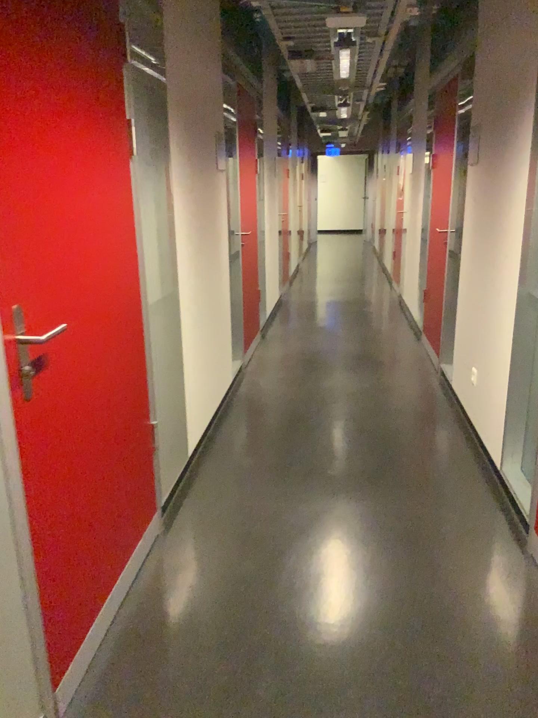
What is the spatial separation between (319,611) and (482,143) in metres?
2.36

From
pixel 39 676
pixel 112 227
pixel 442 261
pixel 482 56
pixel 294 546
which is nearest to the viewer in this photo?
pixel 39 676

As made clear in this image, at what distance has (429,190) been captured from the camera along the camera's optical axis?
4887mm

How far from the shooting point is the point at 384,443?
10.9 ft

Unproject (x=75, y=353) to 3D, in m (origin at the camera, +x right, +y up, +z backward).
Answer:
(-0.55, -0.01, -1.70)

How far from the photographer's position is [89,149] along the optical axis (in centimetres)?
177

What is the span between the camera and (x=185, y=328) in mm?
2945

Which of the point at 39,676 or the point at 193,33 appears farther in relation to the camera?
the point at 193,33

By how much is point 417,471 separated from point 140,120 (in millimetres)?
2062

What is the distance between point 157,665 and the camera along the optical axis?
5.95ft

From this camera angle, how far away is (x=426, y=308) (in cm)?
482

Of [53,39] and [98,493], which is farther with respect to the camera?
[98,493]

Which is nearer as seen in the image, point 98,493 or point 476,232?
point 98,493

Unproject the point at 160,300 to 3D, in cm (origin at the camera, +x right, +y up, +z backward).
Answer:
(-45, 21, -249)

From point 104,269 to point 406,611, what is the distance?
4.97 feet

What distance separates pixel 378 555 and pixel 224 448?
1240 millimetres

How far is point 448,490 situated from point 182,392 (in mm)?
1346

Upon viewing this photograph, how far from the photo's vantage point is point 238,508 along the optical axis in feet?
8.87

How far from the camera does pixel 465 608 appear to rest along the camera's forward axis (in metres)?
2.02

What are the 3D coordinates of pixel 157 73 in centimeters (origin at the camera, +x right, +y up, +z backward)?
(-44, 110, -237)

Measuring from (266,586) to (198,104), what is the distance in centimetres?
235

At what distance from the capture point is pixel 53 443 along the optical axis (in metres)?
1.57

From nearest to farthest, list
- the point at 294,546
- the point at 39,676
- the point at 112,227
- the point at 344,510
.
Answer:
1. the point at 39,676
2. the point at 112,227
3. the point at 294,546
4. the point at 344,510
